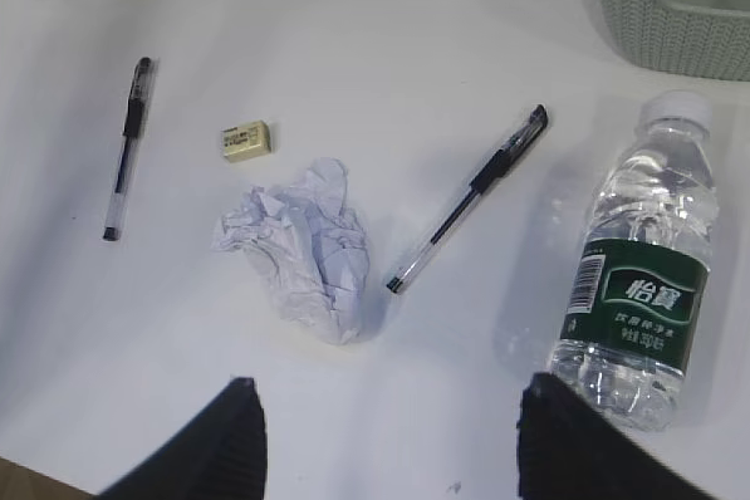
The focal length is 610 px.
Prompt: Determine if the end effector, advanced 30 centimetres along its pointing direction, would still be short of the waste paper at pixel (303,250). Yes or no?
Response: No.

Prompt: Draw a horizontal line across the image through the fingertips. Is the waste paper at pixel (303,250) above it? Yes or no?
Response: Yes.

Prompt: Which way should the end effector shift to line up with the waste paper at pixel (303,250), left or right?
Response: Left.

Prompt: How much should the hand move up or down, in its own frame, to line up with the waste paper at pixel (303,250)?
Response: 6.3 centimetres down.

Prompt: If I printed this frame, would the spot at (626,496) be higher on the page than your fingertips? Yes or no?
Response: No.

